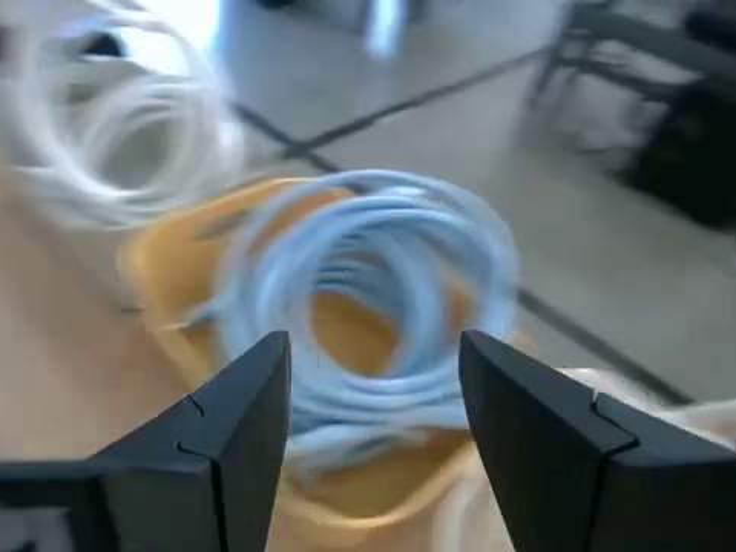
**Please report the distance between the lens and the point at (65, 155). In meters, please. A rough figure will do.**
0.33 m.

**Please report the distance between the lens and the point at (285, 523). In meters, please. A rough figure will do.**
0.25 m.

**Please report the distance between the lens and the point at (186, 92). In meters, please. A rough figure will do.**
0.32 m.

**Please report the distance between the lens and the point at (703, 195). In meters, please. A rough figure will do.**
2.15 m.

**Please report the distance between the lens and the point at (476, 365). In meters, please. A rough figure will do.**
0.11 m.

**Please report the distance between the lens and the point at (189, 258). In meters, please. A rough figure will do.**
0.30 m.

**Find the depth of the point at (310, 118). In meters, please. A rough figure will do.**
2.20 m or so.

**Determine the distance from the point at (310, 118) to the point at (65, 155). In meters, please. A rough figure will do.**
Approximately 1.97 m.

